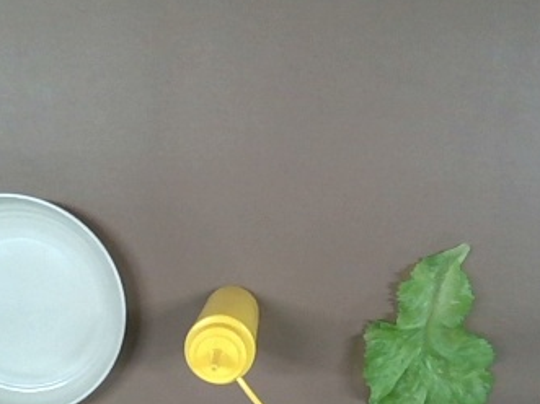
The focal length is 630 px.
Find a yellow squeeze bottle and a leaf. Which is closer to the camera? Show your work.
Yellow squeeze bottle: at (221, 339), depth ~ 41.1 cm
Leaf: at (428, 375), depth ~ 54.3 cm
Comparison: 41.1 < 54.3
Answer: yellow squeeze bottle
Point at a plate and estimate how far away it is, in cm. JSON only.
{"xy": [10, 285], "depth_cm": 55.9}
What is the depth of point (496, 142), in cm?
52.6
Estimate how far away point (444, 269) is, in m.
0.53
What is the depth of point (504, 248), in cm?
54.1
